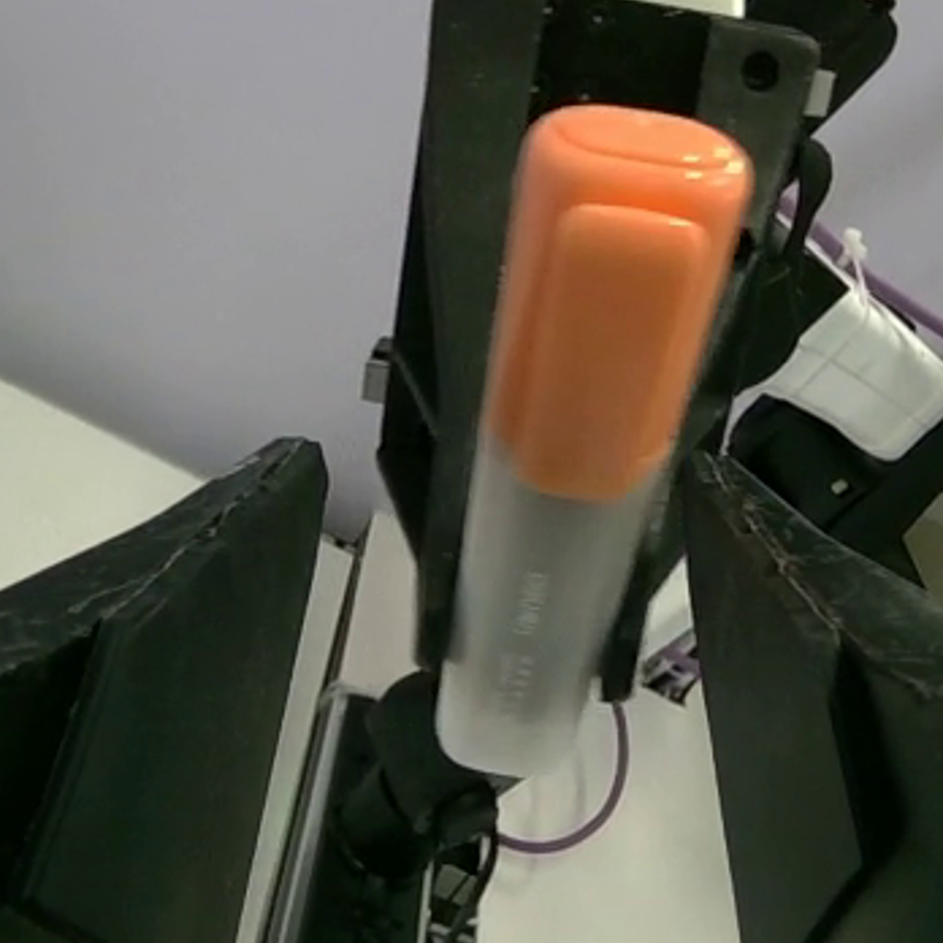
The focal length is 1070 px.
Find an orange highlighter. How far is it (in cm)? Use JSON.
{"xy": [632, 199], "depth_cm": 10.6}
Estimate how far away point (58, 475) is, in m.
0.744
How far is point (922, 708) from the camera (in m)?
0.060
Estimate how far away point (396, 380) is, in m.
0.224
